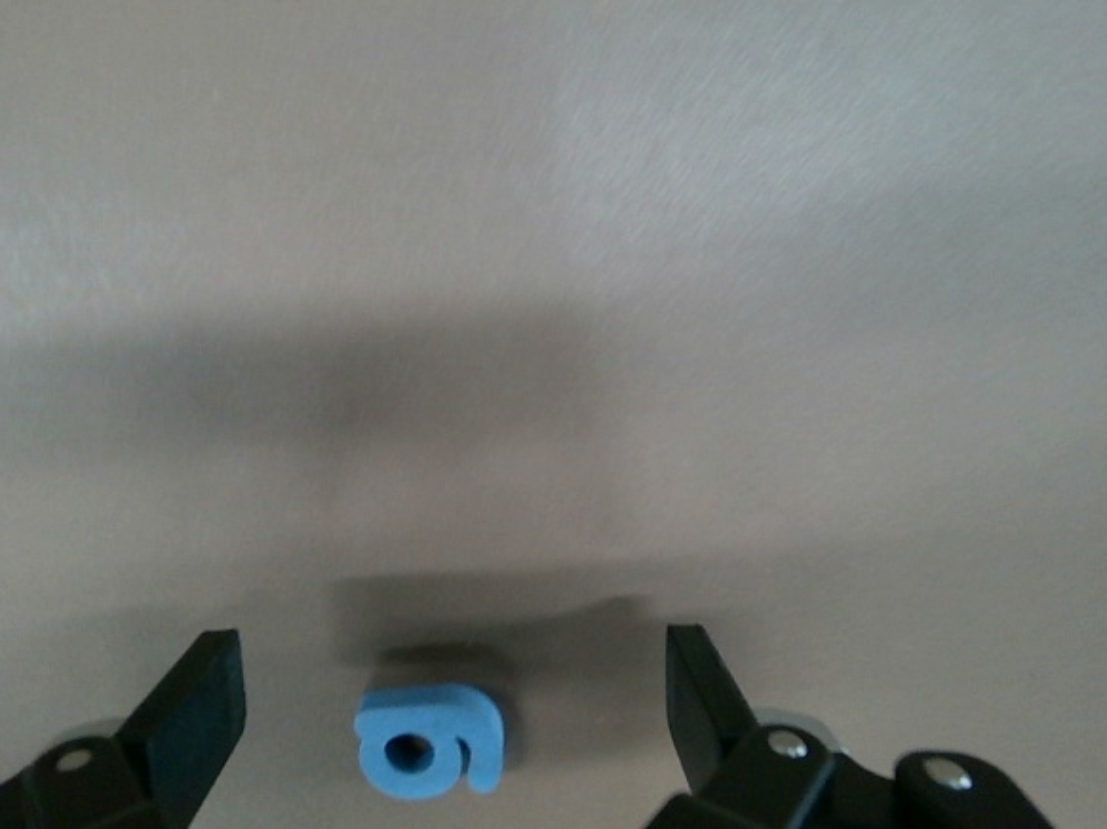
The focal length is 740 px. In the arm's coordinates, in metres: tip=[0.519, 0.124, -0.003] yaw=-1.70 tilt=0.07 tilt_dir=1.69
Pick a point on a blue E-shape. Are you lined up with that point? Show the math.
Blue E-shape: at (425, 734)
Going straight down, the gripper lands at: (456, 634)
Offset right in the picture: about -0.007 m
Offset up in the picture: about -0.019 m
Picture right, in the arm's axes = (cos(yaw), sin(yaw)) = (cos(-1.70), sin(-1.70)) = (-0.129, -0.992)
Picture up, in the arm's axes = (-sin(yaw), cos(yaw)) = (0.992, -0.129)
Move = offset right * picture right + offset up * picture up = -0.007 * (-0.129, -0.992) + (-0.019) * (0.992, -0.129) = (-0.018, 0.009) m
Target = tip + move = (0.519, 0.124) + (-0.018, 0.009) = (0.501, 0.133) m
Distance to move = sqrt((-0.018)^2 + 0.009^2) = 0.02012 m
Lined up (within 0.02 m)? 0.02012 >= 0.02, so no
